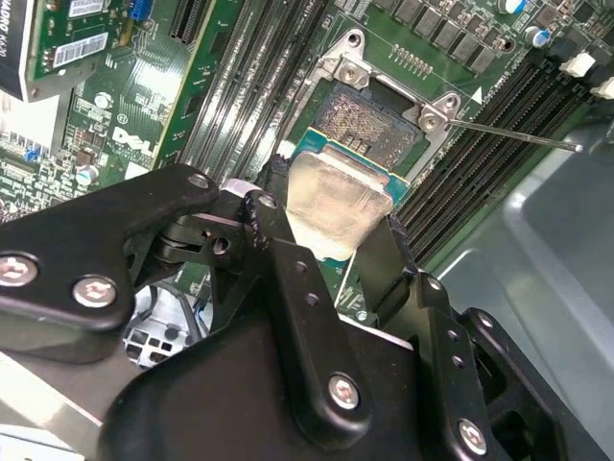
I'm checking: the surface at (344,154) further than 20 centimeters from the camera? no
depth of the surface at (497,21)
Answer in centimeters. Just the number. 16.3
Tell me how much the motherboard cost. The photo can't show its price.
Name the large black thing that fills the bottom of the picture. A robotic gripper
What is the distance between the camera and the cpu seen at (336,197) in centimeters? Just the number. 14.5
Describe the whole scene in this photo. A black robotic gripper with metal screws reaches over a green computer motherboard. Between its fingers is a processor with a smeared metal top, next to an open socket. Rows of long memory slots run along both sides of the socket, and a smooth grey surface is visible on the right.
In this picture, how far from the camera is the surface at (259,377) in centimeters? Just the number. 6.4
